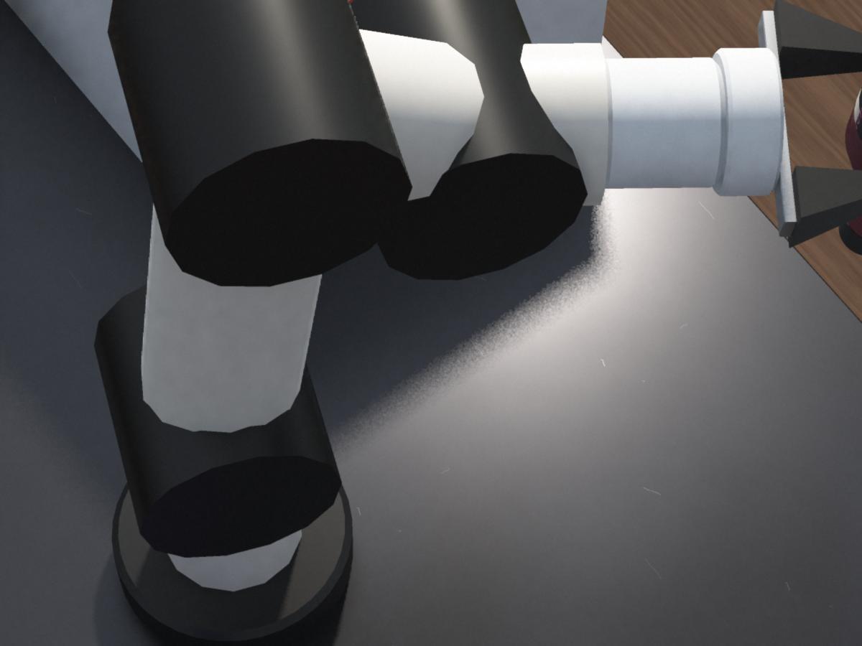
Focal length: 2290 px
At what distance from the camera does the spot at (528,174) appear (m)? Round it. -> 1.0 m.
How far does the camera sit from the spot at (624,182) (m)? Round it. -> 1.1 m.
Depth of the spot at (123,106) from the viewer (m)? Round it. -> 1.4 m.
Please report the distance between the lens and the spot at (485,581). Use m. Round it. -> 1.3 m.
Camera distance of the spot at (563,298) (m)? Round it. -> 1.4 m.
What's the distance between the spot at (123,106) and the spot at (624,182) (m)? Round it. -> 0.4 m.
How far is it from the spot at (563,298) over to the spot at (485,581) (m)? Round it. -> 0.2 m.
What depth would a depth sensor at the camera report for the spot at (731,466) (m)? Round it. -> 1.3 m.
